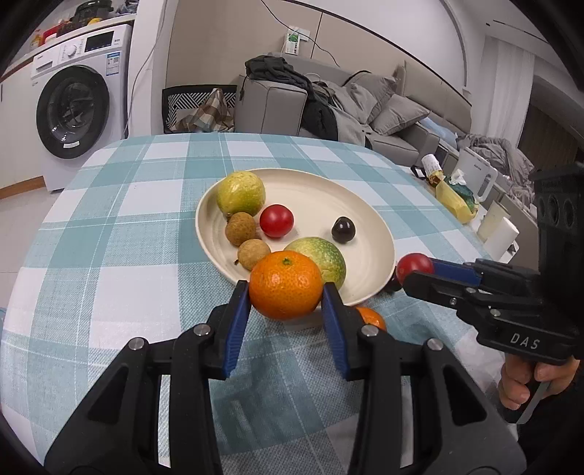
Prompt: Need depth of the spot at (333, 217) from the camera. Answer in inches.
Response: 10.4 in.

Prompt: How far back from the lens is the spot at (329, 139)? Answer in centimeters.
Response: 100.5 cm.

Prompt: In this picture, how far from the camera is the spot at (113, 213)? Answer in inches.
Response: 7.8 in.

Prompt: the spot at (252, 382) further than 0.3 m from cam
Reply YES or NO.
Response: NO.

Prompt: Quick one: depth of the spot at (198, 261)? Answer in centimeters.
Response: 18.1 cm.

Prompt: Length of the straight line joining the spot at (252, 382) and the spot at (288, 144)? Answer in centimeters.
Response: 43.4 cm.

